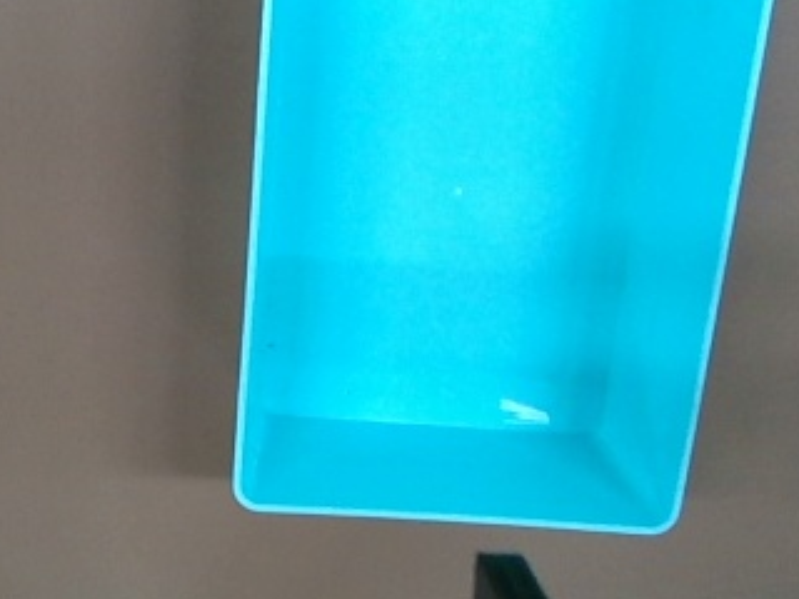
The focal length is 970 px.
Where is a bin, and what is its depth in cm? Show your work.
Position in the image: (458, 193)
Edges: (251, 197), (732, 228)
Apparent size = sqrt((732 - 251)**2 + (228 - 197)**2) = 482 px
Physical size ~ 26.1 cm
Distance from the camera = focal length * physical size / apparent size = 970 * 26.1 / 482 = 52.5 cm
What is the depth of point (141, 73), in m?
0.558
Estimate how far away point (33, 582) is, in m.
0.636
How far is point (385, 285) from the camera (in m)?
0.588
